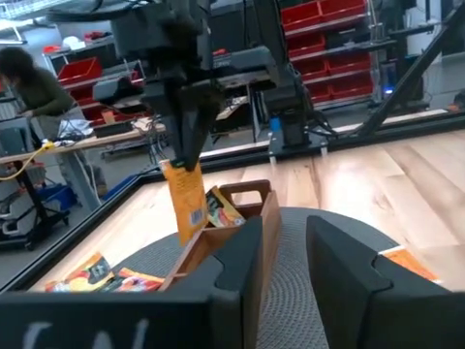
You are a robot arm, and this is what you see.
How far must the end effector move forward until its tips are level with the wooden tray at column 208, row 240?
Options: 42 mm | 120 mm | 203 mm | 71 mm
203 mm
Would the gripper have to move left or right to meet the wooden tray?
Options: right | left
left
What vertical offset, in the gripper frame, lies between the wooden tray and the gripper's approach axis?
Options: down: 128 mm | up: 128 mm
down: 128 mm
